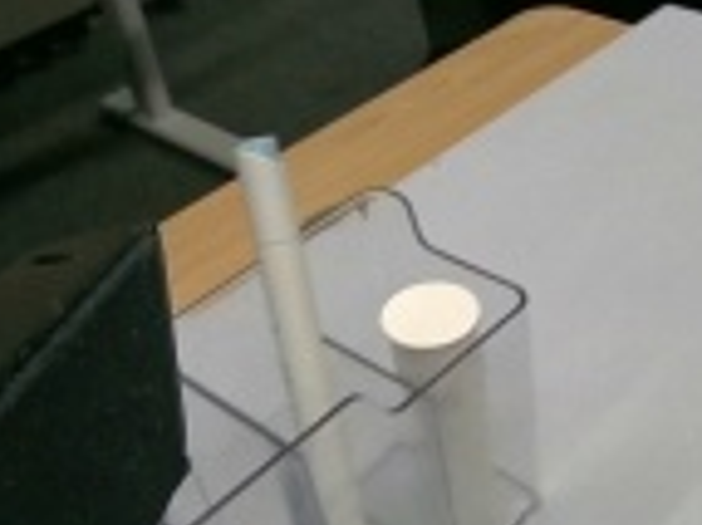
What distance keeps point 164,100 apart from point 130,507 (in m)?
1.912

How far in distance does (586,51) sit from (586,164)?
15.6 cm

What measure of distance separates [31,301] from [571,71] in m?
0.508

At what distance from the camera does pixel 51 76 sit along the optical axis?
2281 millimetres

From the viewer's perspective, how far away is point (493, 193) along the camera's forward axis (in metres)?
0.490

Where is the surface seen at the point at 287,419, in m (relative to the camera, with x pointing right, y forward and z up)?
(-0.017, 0.313, -0.046)

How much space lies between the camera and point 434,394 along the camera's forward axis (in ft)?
0.895

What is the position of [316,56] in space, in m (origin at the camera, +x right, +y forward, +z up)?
(-0.057, 2.151, 0.401)

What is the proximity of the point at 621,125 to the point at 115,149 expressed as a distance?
1573 millimetres

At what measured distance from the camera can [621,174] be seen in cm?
48.2

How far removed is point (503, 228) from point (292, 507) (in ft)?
0.804

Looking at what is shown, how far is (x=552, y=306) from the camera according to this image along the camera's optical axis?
0.419 metres

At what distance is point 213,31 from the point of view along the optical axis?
2322 mm

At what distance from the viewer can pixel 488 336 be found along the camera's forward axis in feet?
0.924

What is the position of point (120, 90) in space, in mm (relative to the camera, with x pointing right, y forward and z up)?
(-432, 2171, 328)

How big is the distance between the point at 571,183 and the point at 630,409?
0.146 metres

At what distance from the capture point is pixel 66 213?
72.58 inches

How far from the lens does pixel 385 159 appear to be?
56.8cm
